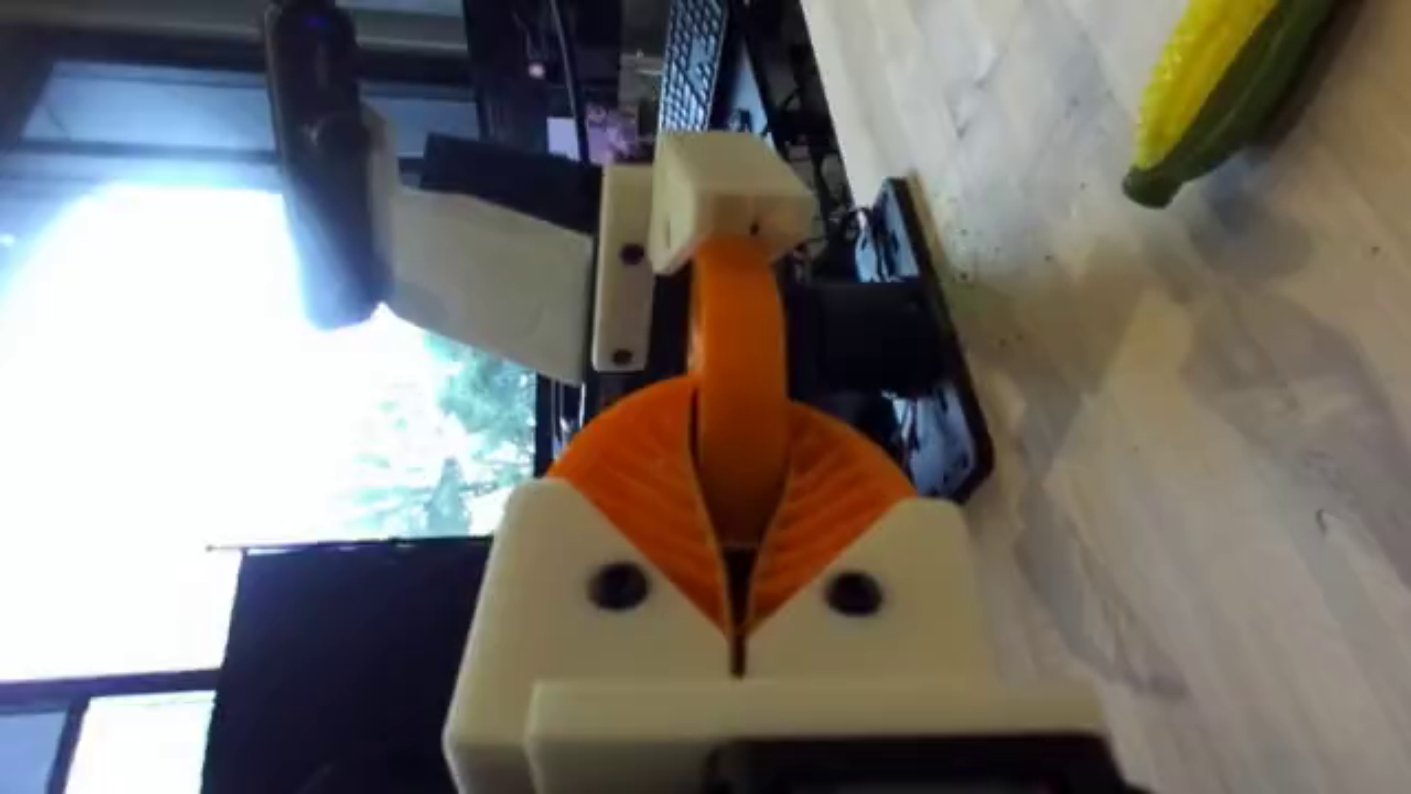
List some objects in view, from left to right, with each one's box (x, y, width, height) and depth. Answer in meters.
1. black monitor: [203, 538, 286, 256], 1.657 m
2. black keyboard: [659, 0, 69, 130], 0.818 m
3. yellow corn cob: [1133, 0, 148, 168], 0.217 m

